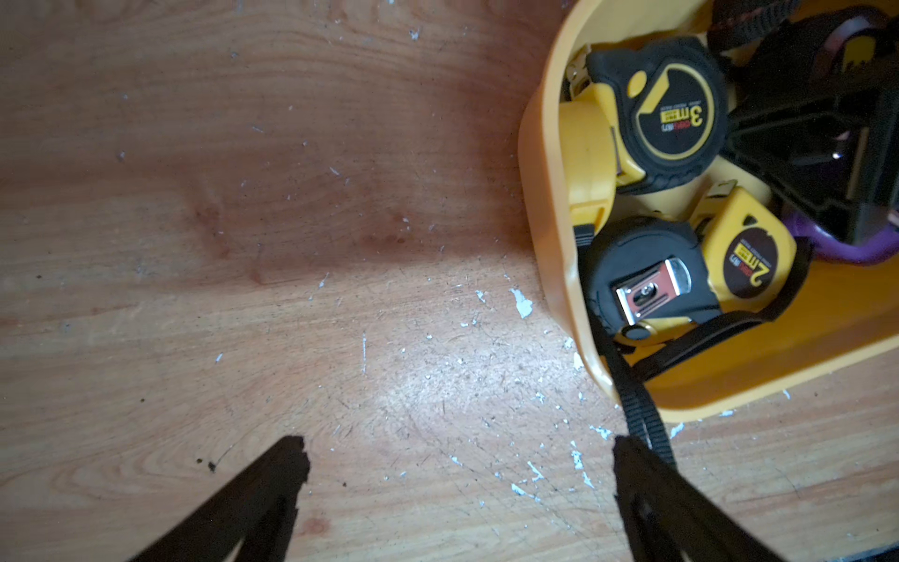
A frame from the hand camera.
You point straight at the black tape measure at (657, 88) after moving 0.090 m right and 0.094 m up.
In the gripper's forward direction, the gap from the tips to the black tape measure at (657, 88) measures 0.096 m.
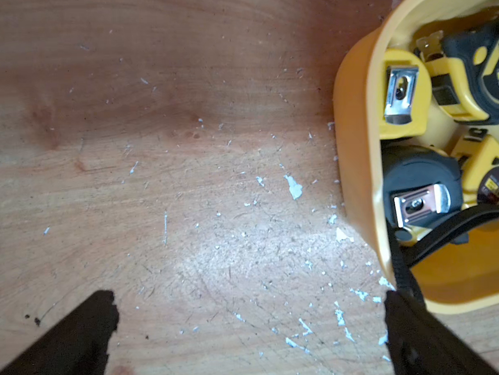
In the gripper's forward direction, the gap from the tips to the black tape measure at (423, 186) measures 0.073 m.
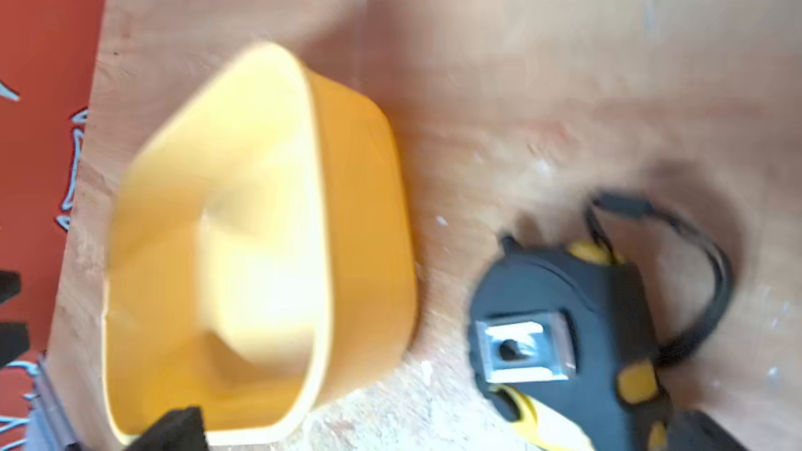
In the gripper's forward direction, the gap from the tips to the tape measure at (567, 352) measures 0.046 m.
